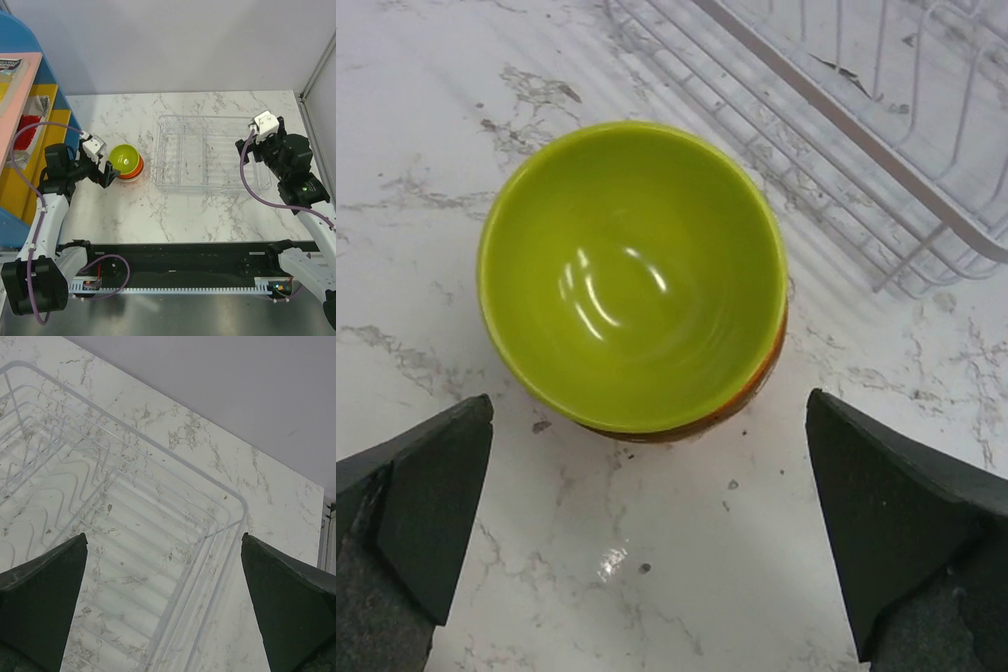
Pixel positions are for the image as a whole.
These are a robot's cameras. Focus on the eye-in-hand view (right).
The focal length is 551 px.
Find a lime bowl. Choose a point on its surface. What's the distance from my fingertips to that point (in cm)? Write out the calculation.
Where the fingertips would meet: at (647, 406), depth: about 14.9 cm
Lime bowl: at (631, 273), depth: about 23.1 cm
Ahead = object depth - fingertip depth = 23.1 - 14.9 = 8.2 cm
Right of the fingertips: about -0.7 cm
Down from the fingertips: about -4.5 cm
Distance = sqrt(ahead^2 + right^2 + down^2) = sqrt(8.2^2 + (-0.7)^2 + (-4.5)^2) = 9.4 cm
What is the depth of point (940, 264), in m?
0.325
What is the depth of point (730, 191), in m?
0.206
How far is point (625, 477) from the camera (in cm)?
29.7
